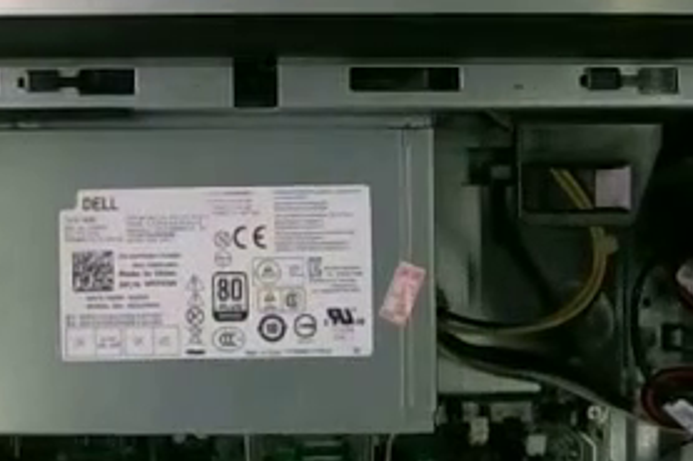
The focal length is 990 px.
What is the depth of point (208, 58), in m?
0.238
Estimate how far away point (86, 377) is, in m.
0.247
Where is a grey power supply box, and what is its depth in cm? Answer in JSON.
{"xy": [183, 277], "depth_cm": 24.7}
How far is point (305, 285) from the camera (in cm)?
24.8
